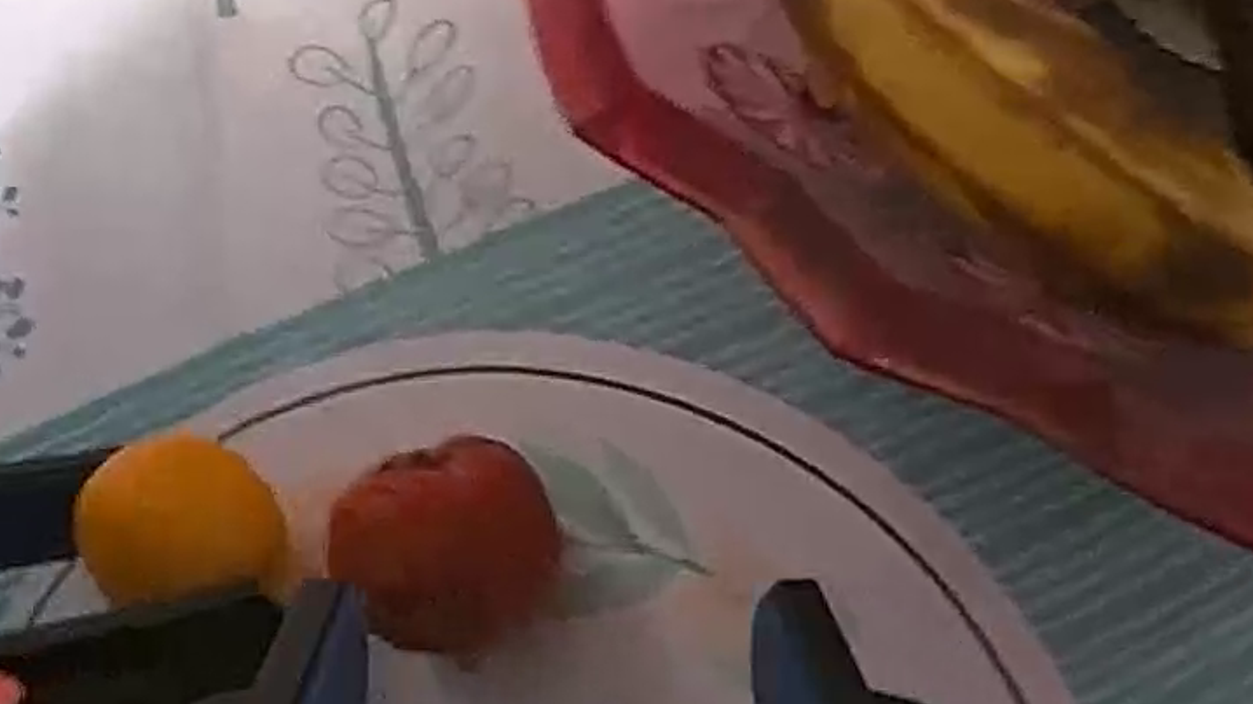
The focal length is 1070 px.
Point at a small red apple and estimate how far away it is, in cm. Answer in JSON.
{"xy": [451, 540], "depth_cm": 14.0}
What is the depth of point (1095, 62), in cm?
10.9
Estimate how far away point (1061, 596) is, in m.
0.14
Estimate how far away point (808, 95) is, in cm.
13.7
